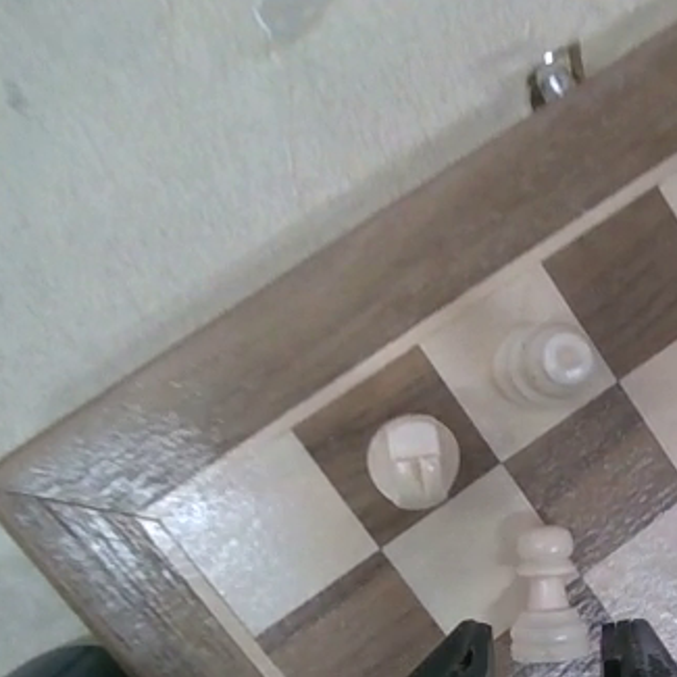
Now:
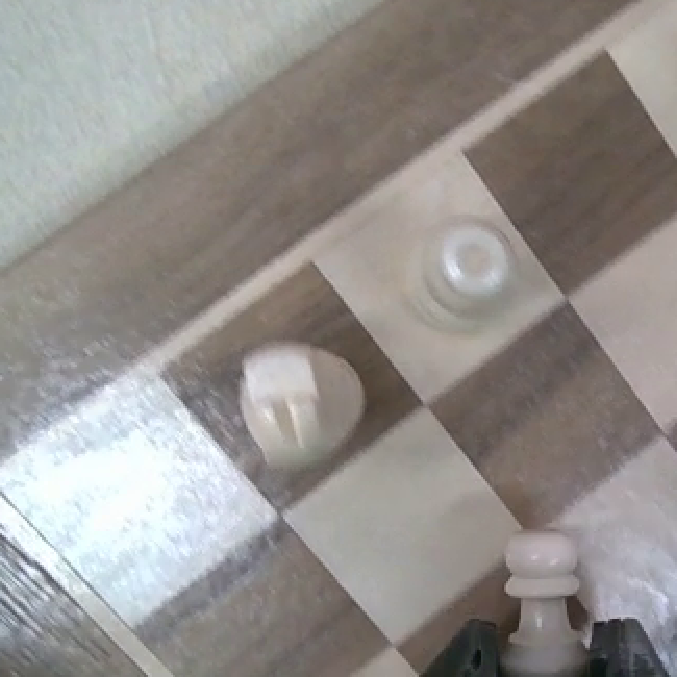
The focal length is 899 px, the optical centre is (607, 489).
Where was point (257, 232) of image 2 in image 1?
[376, 320]
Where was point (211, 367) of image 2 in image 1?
[333, 425]
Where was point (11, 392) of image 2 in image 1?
[172, 441]
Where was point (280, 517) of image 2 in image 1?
[380, 550]
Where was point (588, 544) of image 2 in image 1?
[627, 581]
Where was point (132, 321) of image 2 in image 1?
[274, 388]
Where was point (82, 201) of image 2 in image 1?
[225, 286]
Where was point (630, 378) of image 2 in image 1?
[666, 446]
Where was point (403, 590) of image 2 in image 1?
[475, 614]
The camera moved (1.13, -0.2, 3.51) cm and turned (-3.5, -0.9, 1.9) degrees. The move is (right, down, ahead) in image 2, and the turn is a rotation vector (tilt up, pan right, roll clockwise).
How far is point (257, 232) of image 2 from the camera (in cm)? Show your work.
Same point in image 1: (376, 320)
Lens distortion: small
Corrected for the turn = (376, 320) rotated by (3.5, 0.9, -1.9) degrees = (382, 271)
Shift in x = 382 - 257 = 125 px
Pixels from centre = 382 - 607 = -225 px
Depth = (focal length × move right - pixels from centre × move ahead) / shift = (899 × 1.13 - (-225) × 3.51) / 125 = (1015.87 - (-789.75)) / 125 = 1805.62 / 125 = 14.4 cm
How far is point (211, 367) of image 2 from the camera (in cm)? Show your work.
Same point in image 1: (333, 425)
Lens distortion: small
Corrected for the turn = (333, 425) rotated by (3.5, 0.9, -1.9) degrees = (344, 379)
Shift in x = 344 - 211 = 133 px
Pixels from centre = 344 - 607 = -263 px
Depth = (focal length × move right - pixels from centre × move ahead) / shift = (899 × 1.13 - (-263) × 3.51) / 133 = (1015.87 - (-923.13)) / 133 = 1939 / 133 = 14.6 cm
